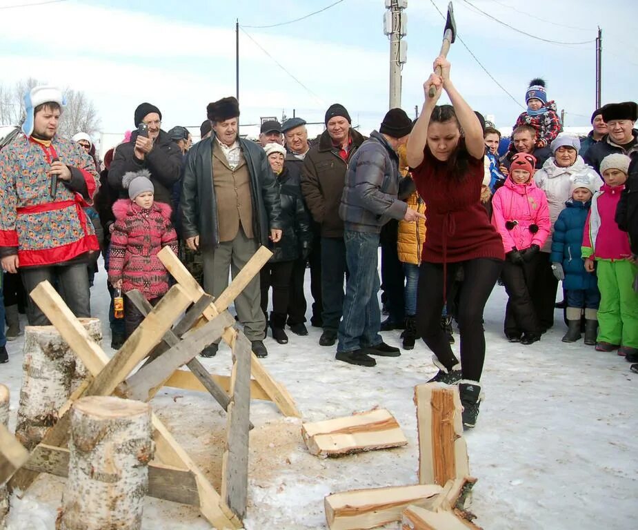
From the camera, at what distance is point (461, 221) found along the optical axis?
13.2 ft

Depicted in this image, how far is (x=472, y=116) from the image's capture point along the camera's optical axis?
3.61m

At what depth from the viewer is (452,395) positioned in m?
2.86

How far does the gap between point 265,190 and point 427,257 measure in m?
1.91

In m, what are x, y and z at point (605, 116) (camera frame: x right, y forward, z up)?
(2.65, 6.23, 1.36)

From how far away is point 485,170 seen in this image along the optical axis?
6.08m

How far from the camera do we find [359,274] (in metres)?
5.31

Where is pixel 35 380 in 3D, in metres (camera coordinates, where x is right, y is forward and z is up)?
(-1.38, 3.29, -0.56)

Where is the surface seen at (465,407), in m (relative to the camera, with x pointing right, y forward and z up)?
(0.83, 3.85, -0.81)

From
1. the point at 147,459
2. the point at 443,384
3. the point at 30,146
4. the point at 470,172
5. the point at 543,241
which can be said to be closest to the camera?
the point at 147,459

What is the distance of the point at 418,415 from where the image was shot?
294 centimetres

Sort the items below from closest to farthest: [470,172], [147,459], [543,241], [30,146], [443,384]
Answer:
[147,459] < [443,384] < [470,172] < [30,146] < [543,241]

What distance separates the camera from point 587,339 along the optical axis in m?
6.03

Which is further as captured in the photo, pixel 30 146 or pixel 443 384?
pixel 30 146

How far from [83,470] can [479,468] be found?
6.27ft

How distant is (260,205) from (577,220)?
9.45ft

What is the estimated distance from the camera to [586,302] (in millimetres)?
6117

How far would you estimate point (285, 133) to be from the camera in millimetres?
6773

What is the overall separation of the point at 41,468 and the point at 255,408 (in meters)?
1.61

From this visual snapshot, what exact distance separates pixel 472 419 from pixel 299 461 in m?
1.06

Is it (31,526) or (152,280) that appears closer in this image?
(31,526)

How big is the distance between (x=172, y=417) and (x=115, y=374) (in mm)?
1504

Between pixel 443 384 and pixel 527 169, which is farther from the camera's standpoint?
pixel 527 169
